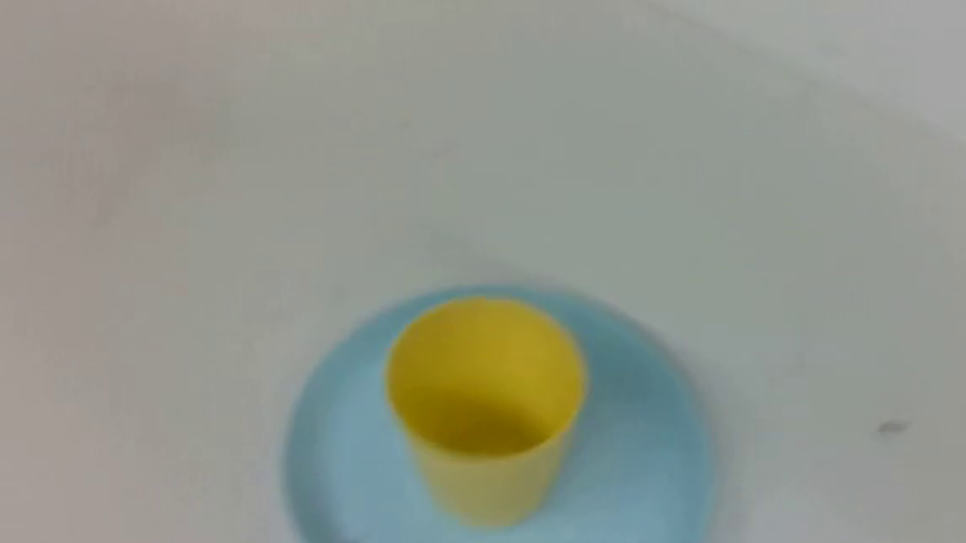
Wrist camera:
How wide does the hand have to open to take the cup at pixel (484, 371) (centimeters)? Just about 7.6 cm.
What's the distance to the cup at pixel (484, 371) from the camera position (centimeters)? I'd say 43.9 cm.
